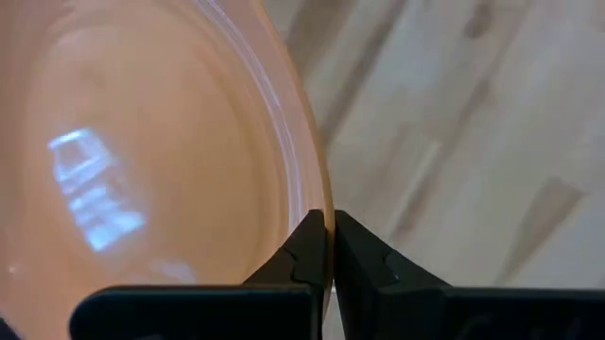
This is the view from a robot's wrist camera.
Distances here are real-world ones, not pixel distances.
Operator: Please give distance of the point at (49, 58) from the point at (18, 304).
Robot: 11.8 cm
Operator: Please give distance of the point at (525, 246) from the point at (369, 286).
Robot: 28.3 cm
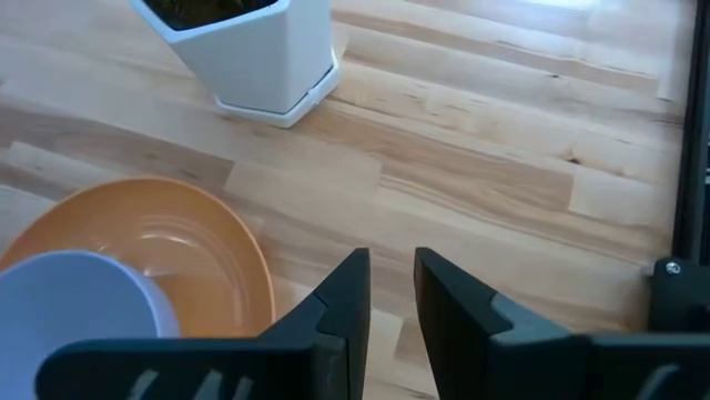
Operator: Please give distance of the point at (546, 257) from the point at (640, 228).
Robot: 8.6 cm
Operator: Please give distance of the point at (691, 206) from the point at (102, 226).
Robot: 51.1 cm
